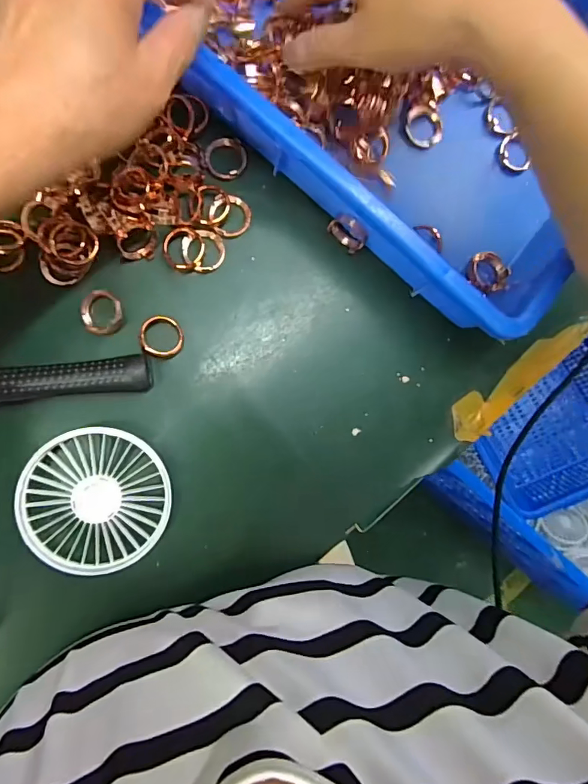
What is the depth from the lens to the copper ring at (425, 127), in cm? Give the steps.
Edges: (422, 104), (422, 150)
Real size across the line of sight ~ 3.3 cm
Apparent size = 150 - 104 = 46 px
Focal length ~ 470 px
Distance = focal length * real size / apparent size = 470 * 3.3 / 46 = 33.7 cm
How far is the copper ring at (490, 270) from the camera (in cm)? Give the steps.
Edges: (464, 272), (510, 272)
Real size across the line of sight ~ 3.2 cm
Apparent size = 510 - 464 = 46 px
Distance = focal length * real size / apparent size = 470 * 3.2 / 46 = 32.7 cm
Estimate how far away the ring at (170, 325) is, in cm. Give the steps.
Edges: (138, 337), (184, 337)
Real size across the line of sight ~ 2.9 cm
Apparent size = 184 - 138 = 46 px
Distance = focal length * real size / apparent size = 470 * 2.9 / 46 = 29.6 cm
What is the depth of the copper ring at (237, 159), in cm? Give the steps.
Edges: (203, 159), (247, 159)
Real size across the line of sight ~ 3.0 cm
Apparent size = 247 - 203 = 44 px
Distance = focal length * real size / apparent size = 470 * 3.0 / 44 = 32.0 cm
